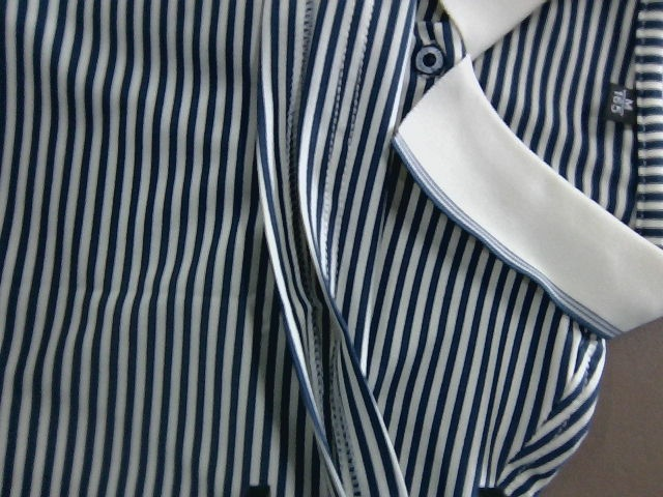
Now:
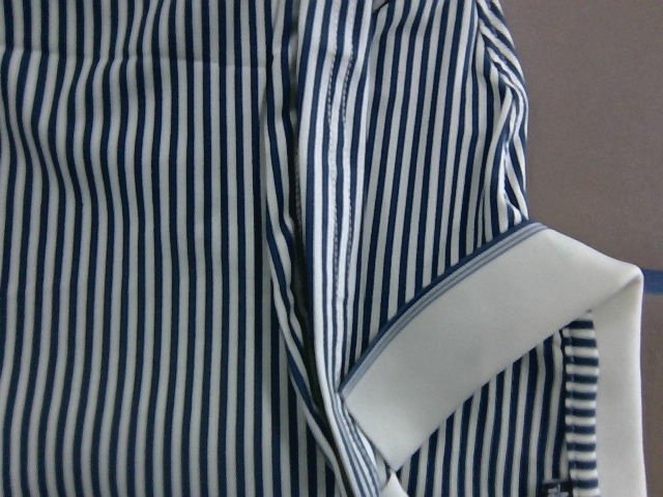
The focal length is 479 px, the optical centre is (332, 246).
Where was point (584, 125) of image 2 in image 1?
out of view
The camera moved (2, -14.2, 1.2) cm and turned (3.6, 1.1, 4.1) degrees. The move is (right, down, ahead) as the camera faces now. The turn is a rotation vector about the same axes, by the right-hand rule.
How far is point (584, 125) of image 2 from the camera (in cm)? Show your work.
Match in image 1: out of view, so can't triangulate
Depth by eye: about 20.0 cm
